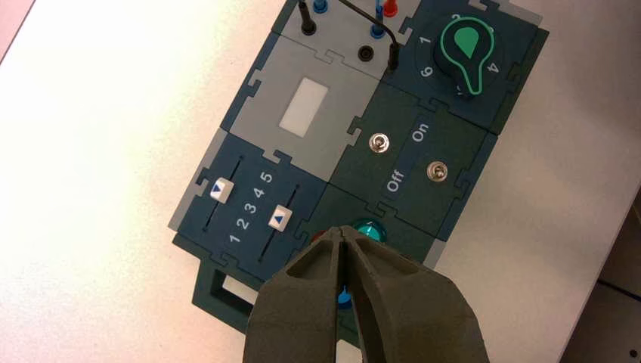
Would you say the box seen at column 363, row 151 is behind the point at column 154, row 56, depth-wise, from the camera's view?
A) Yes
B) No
B
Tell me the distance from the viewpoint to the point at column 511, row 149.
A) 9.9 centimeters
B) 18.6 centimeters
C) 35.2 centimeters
C
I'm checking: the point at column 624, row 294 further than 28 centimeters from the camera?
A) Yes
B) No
A
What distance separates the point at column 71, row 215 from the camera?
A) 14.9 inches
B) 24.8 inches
A
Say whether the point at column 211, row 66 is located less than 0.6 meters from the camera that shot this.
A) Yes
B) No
A
